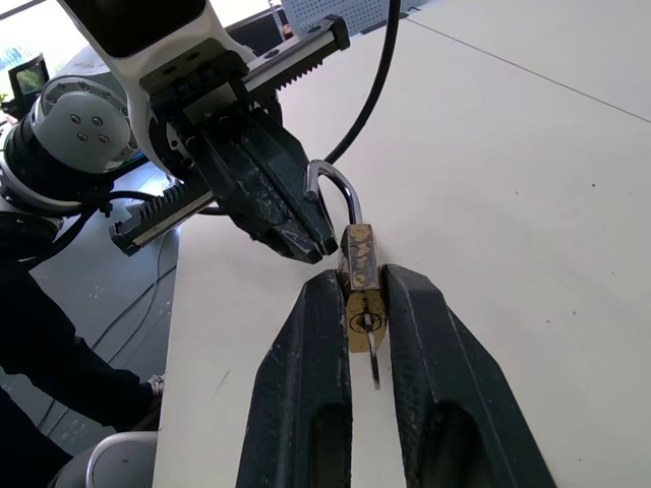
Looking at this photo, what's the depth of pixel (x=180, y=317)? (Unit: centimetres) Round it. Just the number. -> 30
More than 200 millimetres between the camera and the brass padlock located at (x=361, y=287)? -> No.
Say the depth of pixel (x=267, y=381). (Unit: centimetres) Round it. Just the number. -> 6
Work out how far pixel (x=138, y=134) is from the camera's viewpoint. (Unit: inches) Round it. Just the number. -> 6
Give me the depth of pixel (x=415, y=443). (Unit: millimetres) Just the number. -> 64
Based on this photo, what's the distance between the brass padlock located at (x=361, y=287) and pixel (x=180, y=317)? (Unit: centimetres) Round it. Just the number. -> 24
